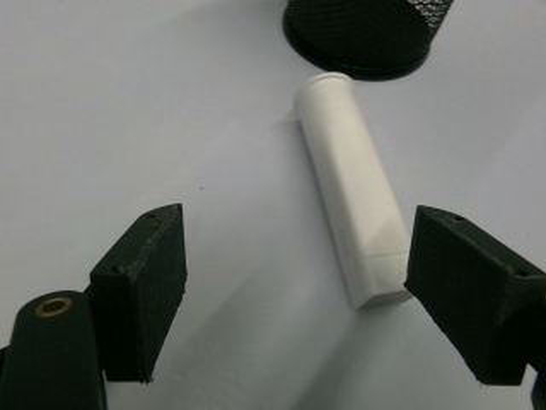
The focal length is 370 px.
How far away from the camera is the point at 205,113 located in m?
0.168

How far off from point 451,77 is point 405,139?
5.8 cm

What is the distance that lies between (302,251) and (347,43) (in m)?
0.112

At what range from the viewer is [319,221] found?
0.144 m

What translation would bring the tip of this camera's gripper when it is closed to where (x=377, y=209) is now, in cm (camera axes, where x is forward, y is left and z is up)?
(1.6, -2.9, 0.6)

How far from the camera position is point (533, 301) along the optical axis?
6.5 cm

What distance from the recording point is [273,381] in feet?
0.373

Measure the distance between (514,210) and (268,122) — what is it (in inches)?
4.41

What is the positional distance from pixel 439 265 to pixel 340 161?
0.064 meters

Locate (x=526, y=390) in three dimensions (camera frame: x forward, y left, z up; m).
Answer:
(0.109, -0.074, -0.054)

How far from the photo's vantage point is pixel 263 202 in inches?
5.77

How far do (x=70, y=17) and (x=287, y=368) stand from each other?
0.685 feet

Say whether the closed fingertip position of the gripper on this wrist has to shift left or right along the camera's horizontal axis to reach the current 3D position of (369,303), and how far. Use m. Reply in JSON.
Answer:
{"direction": "right", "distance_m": 0.024}

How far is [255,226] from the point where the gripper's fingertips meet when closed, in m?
0.031

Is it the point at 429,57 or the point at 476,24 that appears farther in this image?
the point at 476,24

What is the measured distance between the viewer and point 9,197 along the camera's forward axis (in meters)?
0.138

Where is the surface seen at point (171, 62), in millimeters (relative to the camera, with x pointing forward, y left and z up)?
(184, 51, 71)

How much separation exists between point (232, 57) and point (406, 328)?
150 mm

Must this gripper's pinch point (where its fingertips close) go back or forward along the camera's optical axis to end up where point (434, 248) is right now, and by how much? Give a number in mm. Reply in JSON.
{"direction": "back", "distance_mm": 29}

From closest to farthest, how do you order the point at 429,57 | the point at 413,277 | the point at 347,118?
the point at 413,277, the point at 347,118, the point at 429,57

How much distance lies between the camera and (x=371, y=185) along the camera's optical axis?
0.134 meters

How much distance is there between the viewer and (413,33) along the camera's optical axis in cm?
18.2

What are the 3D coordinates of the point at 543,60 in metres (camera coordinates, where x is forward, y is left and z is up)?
(0.217, -0.157, 0.084)

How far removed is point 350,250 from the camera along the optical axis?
0.126 metres

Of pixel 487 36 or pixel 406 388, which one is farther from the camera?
pixel 487 36

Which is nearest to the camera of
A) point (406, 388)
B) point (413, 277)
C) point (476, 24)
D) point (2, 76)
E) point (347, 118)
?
point (413, 277)
